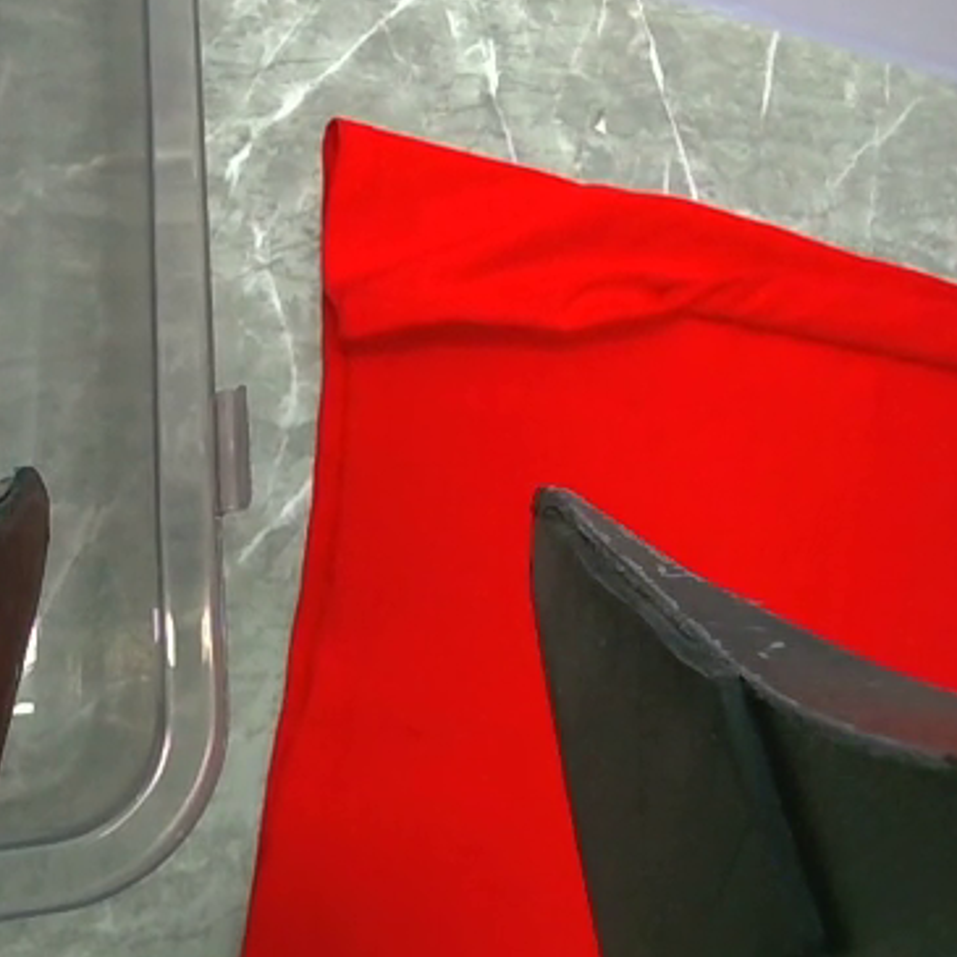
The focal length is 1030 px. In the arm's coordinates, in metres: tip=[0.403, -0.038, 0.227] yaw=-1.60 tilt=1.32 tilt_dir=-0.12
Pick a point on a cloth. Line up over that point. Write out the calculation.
Cloth: at (903, 457)
Going straight down, the gripper lands at: (87, 687)
Error right in the picture ~ 0.367 m
Error up in the picture ~ 0.126 m
Picture right, in the arm's axes = (cos(yaw), sin(yaw)) = (cos(-1.60), sin(-1.60)) = (-0.029, -1.000)
Picture up, in the arm's axes = (-sin(yaw), cos(yaw)) = (1.000, -0.029)
Move = error right * picture right + error up * picture up = 0.367 * (-0.029, -1.000) + 0.126 * (1.000, -0.029) = (0.115, -0.371) m
Target = tip + move = (0.403, -0.038) + (0.115, -0.371) = (0.518, -0.409) m
Distance to move = sqrt(0.115**2 + (-0.371)**2) = 0.388 m
Lined up before moving (within 0.02 m)? 0.388 >= 0.02, so no
